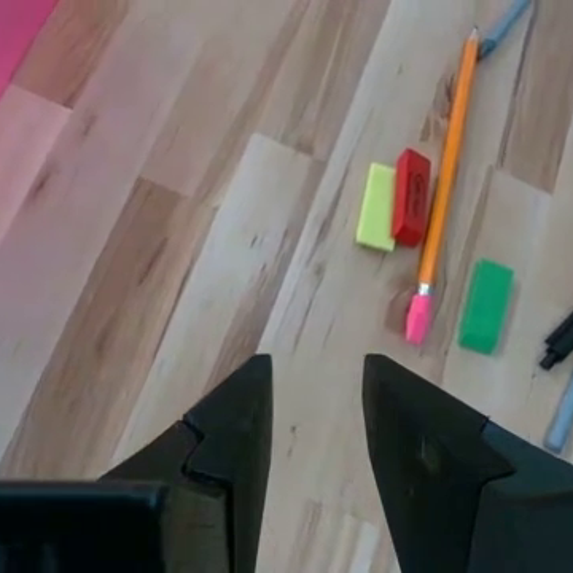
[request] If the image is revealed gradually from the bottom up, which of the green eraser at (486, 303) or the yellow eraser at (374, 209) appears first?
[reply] The green eraser.
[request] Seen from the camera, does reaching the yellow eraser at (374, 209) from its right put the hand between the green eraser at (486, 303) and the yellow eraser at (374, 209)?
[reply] Yes.
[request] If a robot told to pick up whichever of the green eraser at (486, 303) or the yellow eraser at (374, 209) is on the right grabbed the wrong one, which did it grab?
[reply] The yellow eraser.
